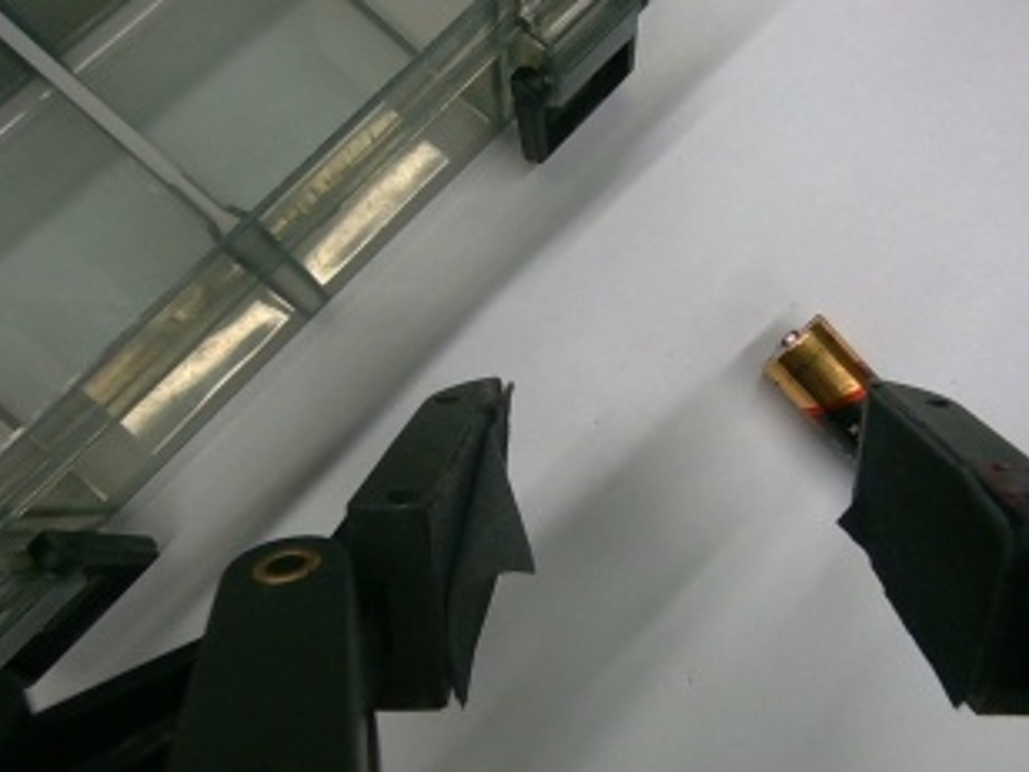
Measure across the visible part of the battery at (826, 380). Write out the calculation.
Real size ≈ 1.4 cm
Edges: (800, 407), (856, 351)
Size in the image = √((856 − 800)² + (407 − 351)²) = 79 px
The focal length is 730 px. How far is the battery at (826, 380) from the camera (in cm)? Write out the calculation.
Depth = focal length × real size ÷ size in the image = 730 × 1.4 ÷ 79 = 12.9 cm
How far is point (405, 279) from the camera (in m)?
0.13
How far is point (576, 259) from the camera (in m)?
0.13
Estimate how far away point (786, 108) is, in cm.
14.4
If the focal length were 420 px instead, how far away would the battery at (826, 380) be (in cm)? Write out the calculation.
Depth = focal length × real size ÷ size in the image = 420 × 1.4 ÷ 79 = 7.4 cm
